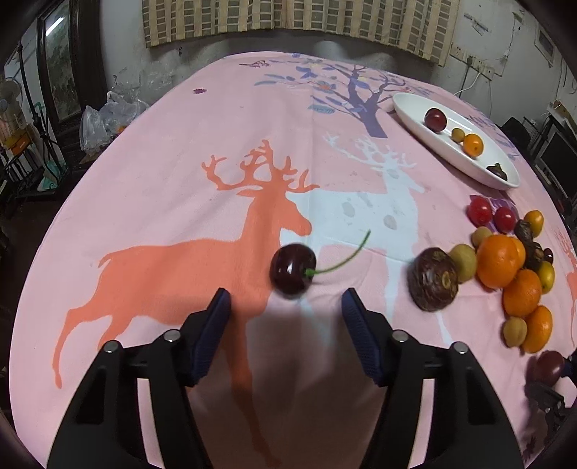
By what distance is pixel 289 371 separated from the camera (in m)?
0.10

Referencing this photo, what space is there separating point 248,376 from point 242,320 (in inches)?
1.22

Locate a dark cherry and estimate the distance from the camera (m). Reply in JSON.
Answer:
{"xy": [293, 270], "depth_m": 0.110}

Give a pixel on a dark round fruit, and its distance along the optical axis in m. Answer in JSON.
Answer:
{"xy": [432, 279], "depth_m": 0.113}

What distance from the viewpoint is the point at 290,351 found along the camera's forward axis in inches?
4.10

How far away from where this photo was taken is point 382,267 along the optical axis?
13.9cm

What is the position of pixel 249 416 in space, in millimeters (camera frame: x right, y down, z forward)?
(-18, 87, 82)

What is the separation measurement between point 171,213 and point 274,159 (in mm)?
100

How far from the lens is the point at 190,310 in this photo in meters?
0.11

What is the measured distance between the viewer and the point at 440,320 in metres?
0.12

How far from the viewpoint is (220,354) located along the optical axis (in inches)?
3.96

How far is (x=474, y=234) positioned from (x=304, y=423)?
205 mm

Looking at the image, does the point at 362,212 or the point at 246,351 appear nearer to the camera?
the point at 246,351

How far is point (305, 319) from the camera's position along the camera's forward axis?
11.5 cm

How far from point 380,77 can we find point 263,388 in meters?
0.62

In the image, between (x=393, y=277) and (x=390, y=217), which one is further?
(x=390, y=217)

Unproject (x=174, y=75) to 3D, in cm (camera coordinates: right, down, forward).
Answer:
(-59.0, -86.1, 83.2)

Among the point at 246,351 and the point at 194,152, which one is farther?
the point at 194,152

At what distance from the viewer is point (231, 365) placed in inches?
3.82
